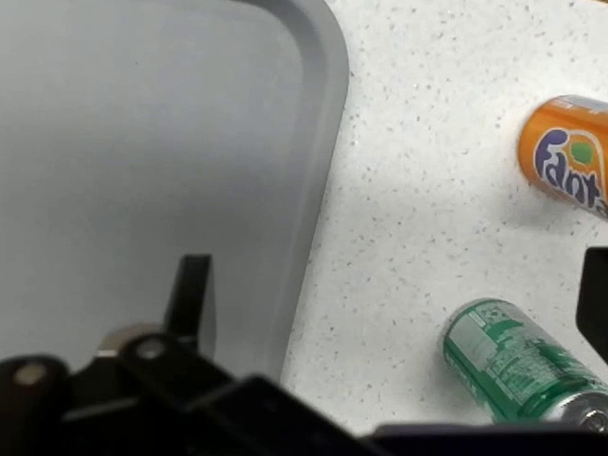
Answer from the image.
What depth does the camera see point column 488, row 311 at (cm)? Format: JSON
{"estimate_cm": 41.2}

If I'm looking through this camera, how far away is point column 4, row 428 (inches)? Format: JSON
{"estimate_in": 3.6}

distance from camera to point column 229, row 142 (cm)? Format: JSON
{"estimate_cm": 35.6}

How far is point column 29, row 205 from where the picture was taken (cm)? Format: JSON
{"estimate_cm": 34.2}

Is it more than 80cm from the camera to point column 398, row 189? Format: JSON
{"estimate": false}

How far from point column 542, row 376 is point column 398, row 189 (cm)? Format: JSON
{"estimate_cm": 12.4}

